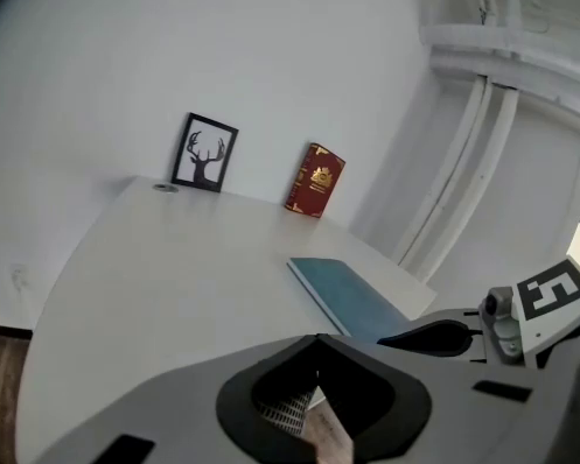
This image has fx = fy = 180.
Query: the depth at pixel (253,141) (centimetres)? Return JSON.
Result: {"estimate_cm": 54.4}
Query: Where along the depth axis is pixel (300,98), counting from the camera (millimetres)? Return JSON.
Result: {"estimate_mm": 537}
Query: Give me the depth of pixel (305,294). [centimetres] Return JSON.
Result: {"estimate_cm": 23.7}
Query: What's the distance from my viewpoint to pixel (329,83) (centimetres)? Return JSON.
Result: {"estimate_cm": 54.6}
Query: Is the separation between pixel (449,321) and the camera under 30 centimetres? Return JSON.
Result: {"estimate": true}
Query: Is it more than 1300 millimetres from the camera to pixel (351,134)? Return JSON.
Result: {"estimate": false}
